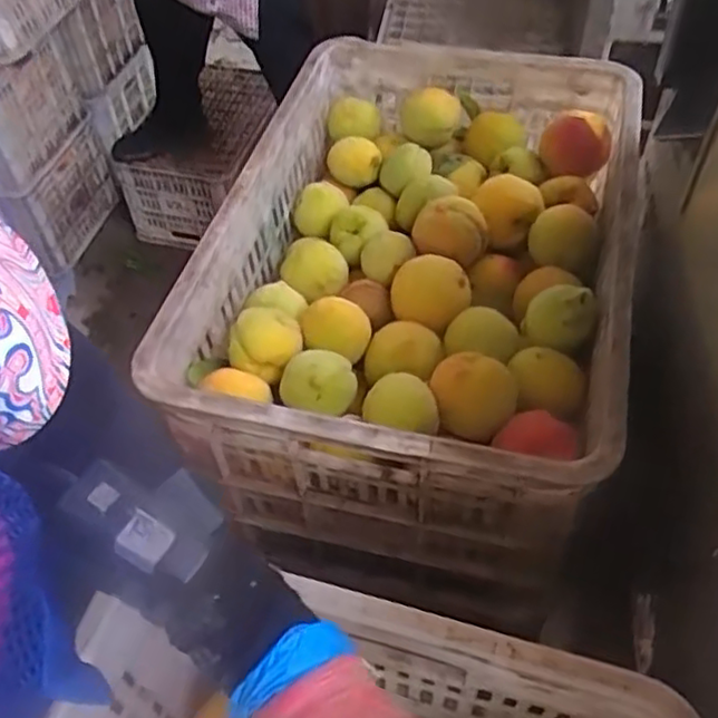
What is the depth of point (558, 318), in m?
0.575
